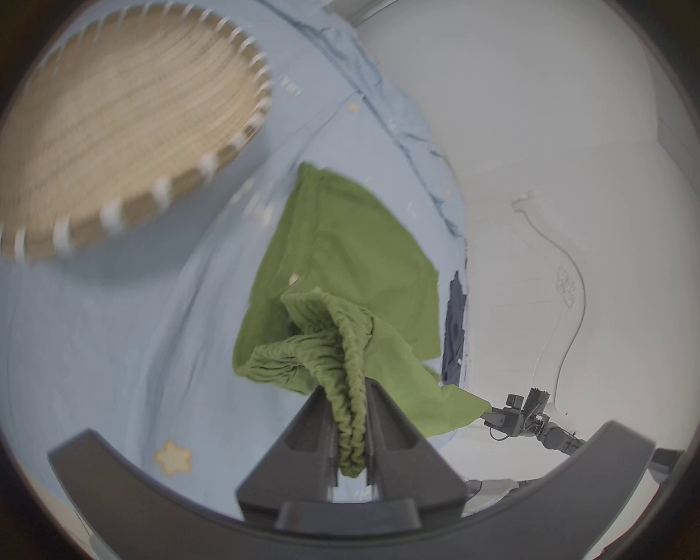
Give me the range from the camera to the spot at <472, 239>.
It's 111.0 centimeters away.
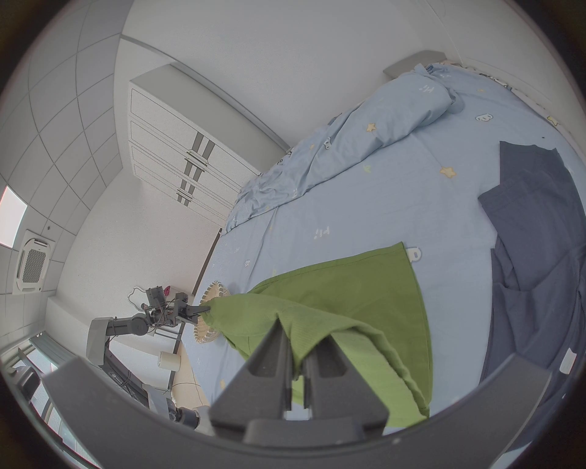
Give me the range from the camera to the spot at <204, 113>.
It's 103.1 centimeters away.
